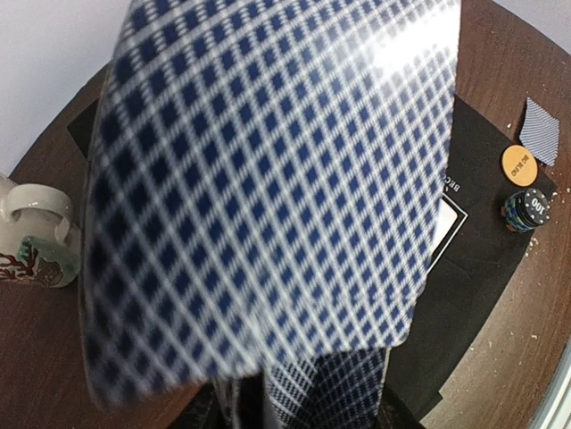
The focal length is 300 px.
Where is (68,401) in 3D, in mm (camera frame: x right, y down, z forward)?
(-232, 182, 210)

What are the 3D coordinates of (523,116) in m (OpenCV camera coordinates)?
(0.310, -0.145, 0.307)

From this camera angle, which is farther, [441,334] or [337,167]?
[441,334]

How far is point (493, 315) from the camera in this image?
0.233 metres

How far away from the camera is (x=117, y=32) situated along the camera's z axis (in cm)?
33.2

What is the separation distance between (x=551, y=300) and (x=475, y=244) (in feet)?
0.401

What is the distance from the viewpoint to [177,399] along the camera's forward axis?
217 millimetres

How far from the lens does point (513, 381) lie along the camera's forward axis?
0.694 ft

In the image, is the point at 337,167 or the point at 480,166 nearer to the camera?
the point at 337,167

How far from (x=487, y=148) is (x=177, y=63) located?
346 millimetres

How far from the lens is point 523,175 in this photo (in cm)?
26.7

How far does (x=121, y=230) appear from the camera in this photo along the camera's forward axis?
1.50 inches

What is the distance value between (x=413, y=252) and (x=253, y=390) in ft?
0.153

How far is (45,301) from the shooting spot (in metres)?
0.242

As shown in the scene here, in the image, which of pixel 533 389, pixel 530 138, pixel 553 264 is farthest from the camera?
pixel 530 138

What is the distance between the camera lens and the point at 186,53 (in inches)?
1.51

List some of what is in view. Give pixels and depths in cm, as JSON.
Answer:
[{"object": "deck", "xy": [330, 393], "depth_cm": 7.0}]

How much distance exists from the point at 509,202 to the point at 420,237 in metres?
0.272
